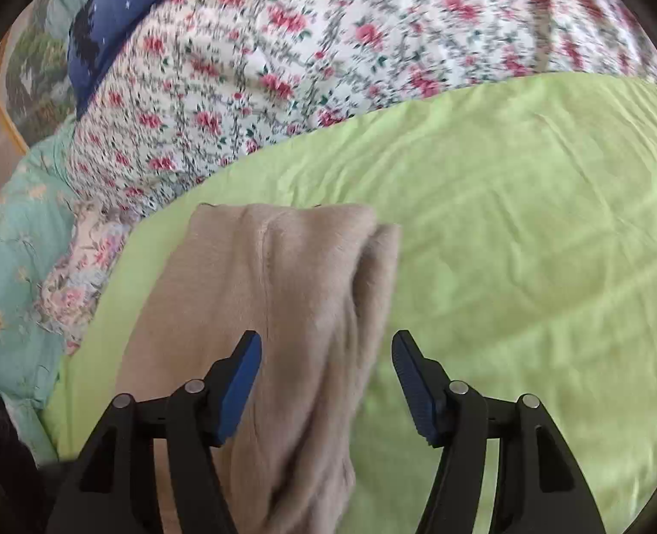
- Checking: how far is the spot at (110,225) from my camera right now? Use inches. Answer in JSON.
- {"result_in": 21.4}
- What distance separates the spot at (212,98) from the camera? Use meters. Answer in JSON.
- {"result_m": 0.325}
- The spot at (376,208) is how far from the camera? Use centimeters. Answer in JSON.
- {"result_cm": 22.2}
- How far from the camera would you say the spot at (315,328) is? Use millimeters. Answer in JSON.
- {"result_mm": 136}
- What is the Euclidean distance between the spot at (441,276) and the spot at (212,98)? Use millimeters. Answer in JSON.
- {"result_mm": 402}
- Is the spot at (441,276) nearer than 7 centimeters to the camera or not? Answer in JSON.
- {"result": false}
